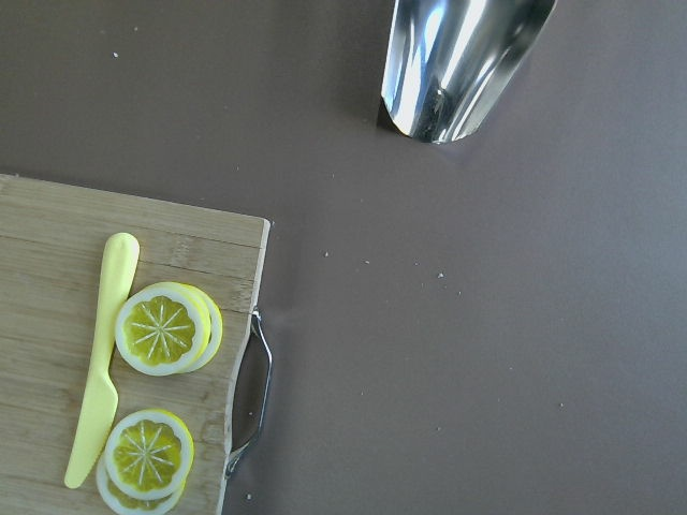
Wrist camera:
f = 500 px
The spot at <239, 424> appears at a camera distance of 340mm.
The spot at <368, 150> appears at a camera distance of 344mm.
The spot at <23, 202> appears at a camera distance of 331mm.
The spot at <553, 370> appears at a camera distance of 340mm.
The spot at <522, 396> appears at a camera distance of 340mm.
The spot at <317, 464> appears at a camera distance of 341mm.
